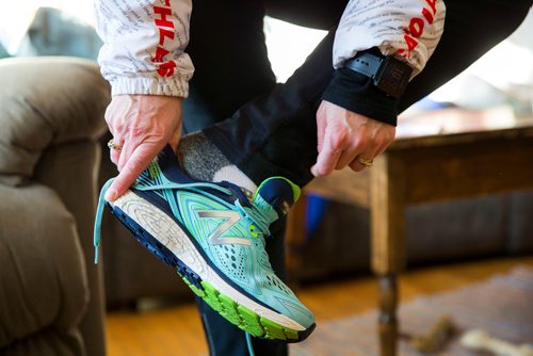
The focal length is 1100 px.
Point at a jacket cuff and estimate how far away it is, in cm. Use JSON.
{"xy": [149, 85], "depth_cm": 124.6}
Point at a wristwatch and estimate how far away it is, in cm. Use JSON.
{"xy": [382, 71], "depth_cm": 122.1}
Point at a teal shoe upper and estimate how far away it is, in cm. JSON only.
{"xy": [227, 229], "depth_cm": 125.7}
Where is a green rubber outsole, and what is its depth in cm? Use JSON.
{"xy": [242, 314], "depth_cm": 123.2}
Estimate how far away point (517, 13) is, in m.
1.316
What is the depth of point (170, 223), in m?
1.263
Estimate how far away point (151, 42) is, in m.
1.235
